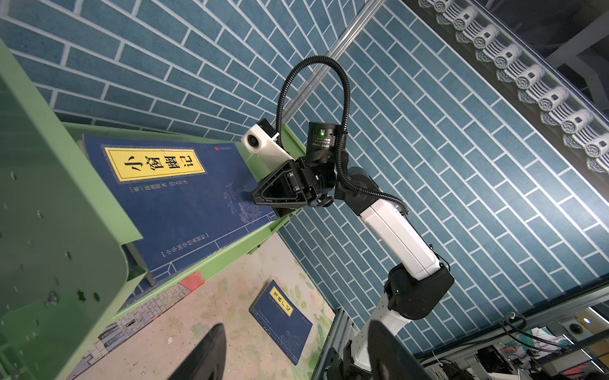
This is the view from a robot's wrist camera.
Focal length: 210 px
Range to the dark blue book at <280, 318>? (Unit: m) 0.623 meters
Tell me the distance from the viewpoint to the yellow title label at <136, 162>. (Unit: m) 0.205 meters
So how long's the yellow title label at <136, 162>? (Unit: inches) 3.6 inches
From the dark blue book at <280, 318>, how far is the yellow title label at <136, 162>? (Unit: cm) 55.1 centimeters
